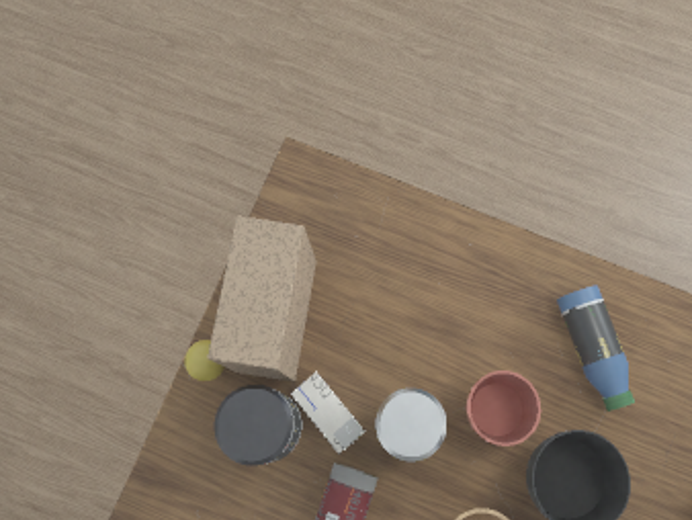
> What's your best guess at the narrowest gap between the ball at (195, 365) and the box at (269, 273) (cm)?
1.0 cm
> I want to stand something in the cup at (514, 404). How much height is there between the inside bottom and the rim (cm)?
5.8 cm
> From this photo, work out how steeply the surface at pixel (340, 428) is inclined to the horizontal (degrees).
1 deg
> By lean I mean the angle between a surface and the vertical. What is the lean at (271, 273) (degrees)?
90 deg
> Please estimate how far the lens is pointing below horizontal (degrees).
78 deg
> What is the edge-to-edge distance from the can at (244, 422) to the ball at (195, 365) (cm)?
3.5 cm
